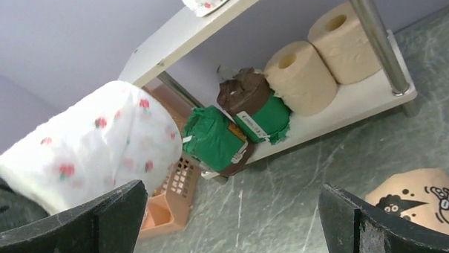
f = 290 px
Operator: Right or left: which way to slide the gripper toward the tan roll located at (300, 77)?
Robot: right
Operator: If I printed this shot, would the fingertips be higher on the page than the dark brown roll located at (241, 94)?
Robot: no
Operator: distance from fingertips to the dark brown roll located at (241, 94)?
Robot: roughly 45.0 cm
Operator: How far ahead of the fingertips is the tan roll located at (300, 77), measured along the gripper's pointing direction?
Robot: roughly 36.8 cm
